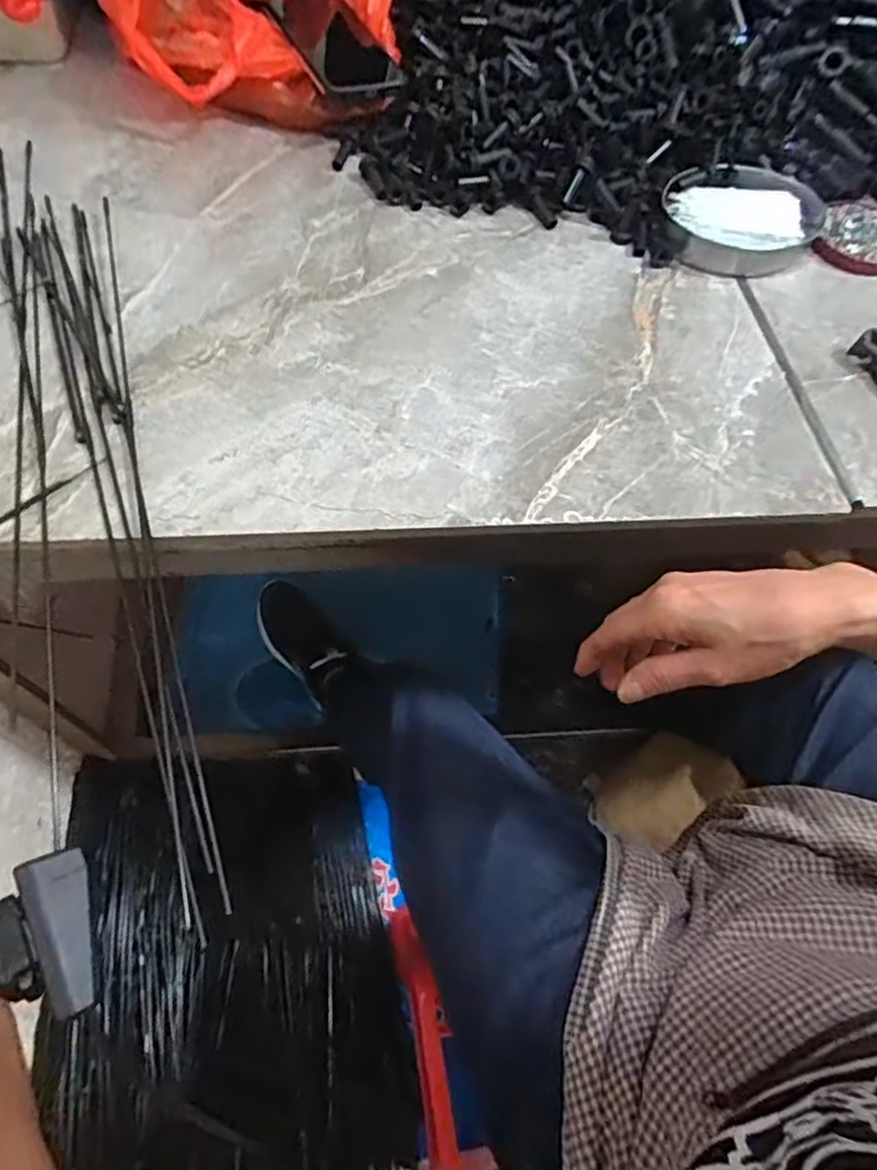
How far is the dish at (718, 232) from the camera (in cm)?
55.7
